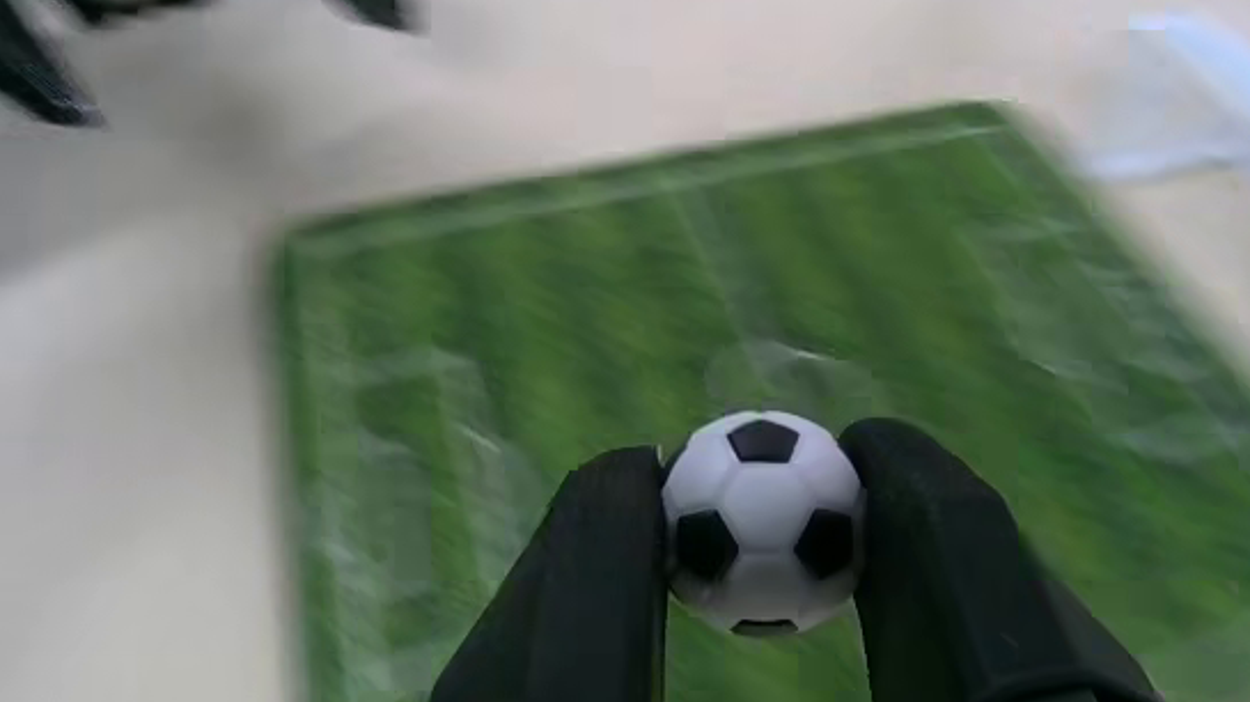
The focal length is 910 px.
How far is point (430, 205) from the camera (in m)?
0.266
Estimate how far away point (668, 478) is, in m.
0.090
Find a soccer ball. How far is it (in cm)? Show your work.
Position in the image: (762, 489)
Opposite edges: (762, 414), (762, 636)
Size in the image = 636 - 414 = 222 px
Real size ~ 2.2 cm
Depth = focal length * real size / size in the image = 910 * 2.2 / 222 = 9.0 cm
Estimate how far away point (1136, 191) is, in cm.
29.1
